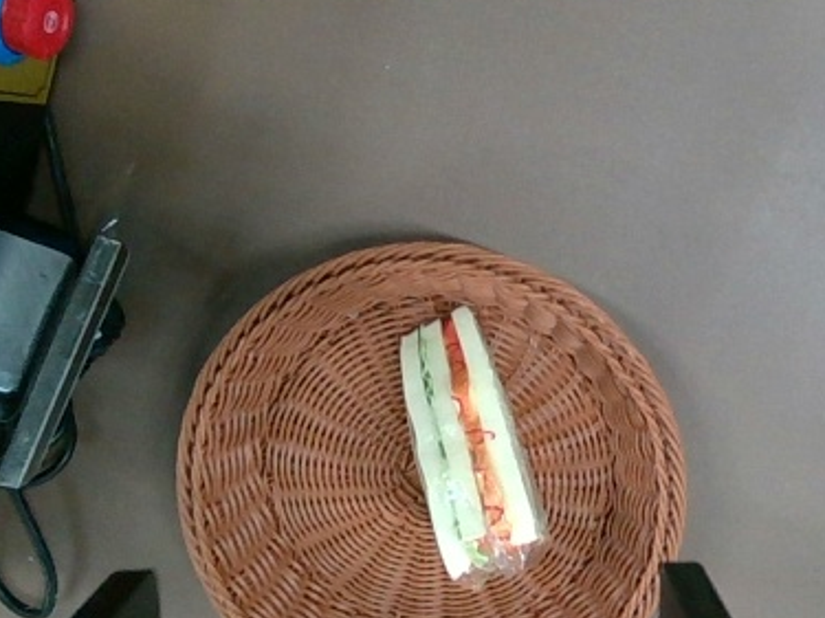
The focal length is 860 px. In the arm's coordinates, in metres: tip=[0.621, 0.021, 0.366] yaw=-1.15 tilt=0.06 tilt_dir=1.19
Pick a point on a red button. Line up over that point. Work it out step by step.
Red button: at (34, 14)
Where the gripper would land: (526, 313)
Error right in the picture ~ -0.241 m
Error up in the picture ~ 0.161 m
Picture right, in the arm's axes = (cos(yaw), sin(yaw)) = (cos(-1.15), sin(-1.15)) = (0.408, -0.913)
Picture up, in the arm's axes = (-sin(yaw), cos(yaw)) = (0.913, 0.408)
Move = error right * picture right + error up * picture up = -0.241 * (0.408, -0.913) + 0.161 * (0.913, 0.408) = (0.049, 0.286) m
New position = tip + move = (0.621, 0.021) + (0.049, 0.286) = (0.670, 0.307) m
Distance to move = sqrt(0.049**2 + 0.286**2) = 0.290 m
Lined up before moving (within 0.02 m)? 0.290 >= 0.02, so no
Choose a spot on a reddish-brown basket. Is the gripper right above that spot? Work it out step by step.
Reddish-brown basket: at (271, 484)
Where the gripper would land: (526, 313)
Error right in the picture ~ -0.161 m
Error up in the picture ~ -0.109 m
Picture right, in the arm's axes = (cos(yaw), sin(yaw)) = (cos(-1.15), sin(-1.15)) = (0.408, -0.913)
Picture up, in the arm's axes = (-sin(yaw), cos(yaw)) = (0.913, 0.408)
Move = error right * picture right + error up * picture up = -0.161 * (0.408, -0.913) + (-0.109) * (0.913, 0.408) = (-0.165, 0.103) m
New position = tip + move = (0.621, 0.021) + (-0.165, 0.103) = (0.456, 0.124) m
Distance to move = sqrt((-0.165)**2 + 0.103**2) = 0.195 m
Lined up (within 0.02 m)? 0.195 >= 0.02, so no
